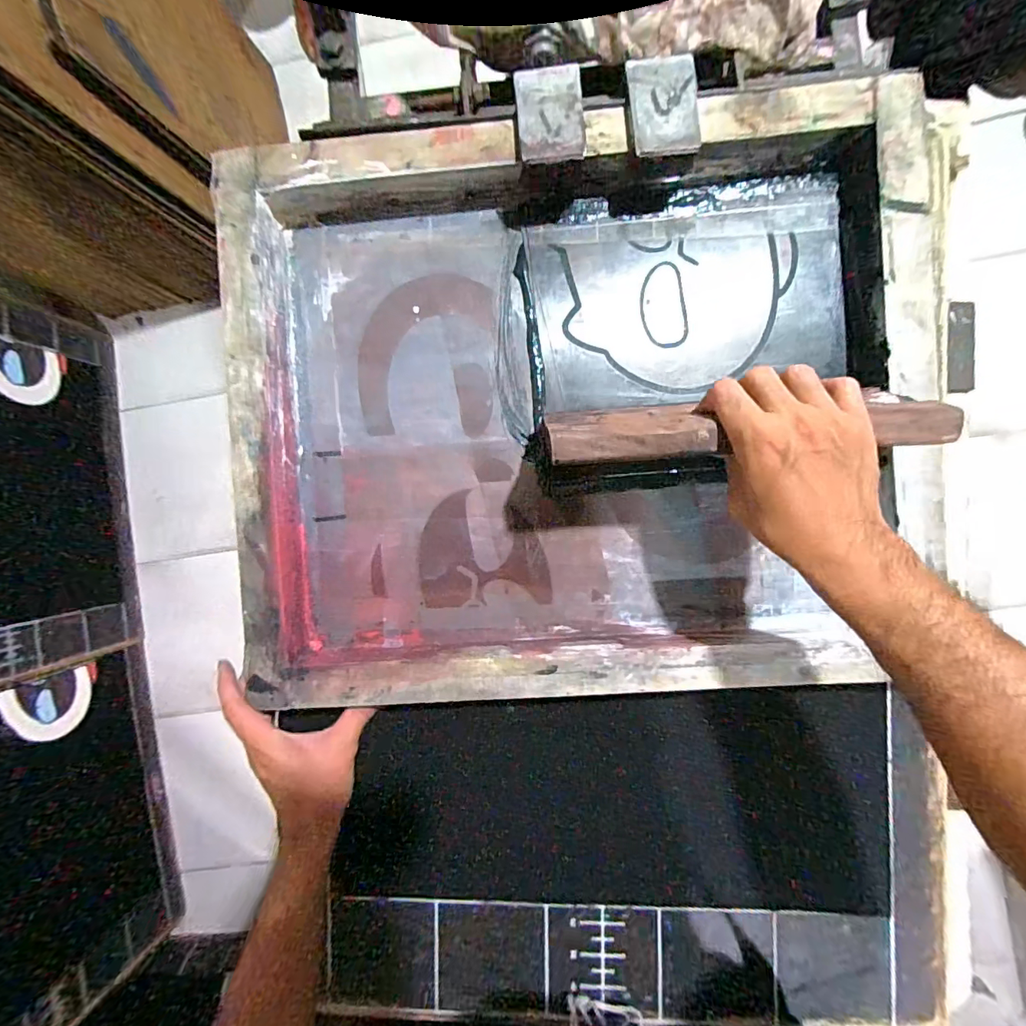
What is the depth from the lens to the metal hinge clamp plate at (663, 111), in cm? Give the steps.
Opposite edges: (663, 57), (663, 157)
True span across the line of sight ≈ 7.8 cm
Span in pixels = 157 - 57 = 100 px
Focal length ≈ 490 px
Distance from the camera = focal length × true span / span in pixels = 490 × 7.8 / 100 = 38.2 cm
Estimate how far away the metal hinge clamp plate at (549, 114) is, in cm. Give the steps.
Opposite edges: (549, 67), (549, 164)
True span across the line of sight ≈ 7.6 cm
Span in pixels = 164 - 67 = 97 px
Distance from the camera = focal length × true span / span in pixels = 490 × 7.6 / 97 = 38.4 cm
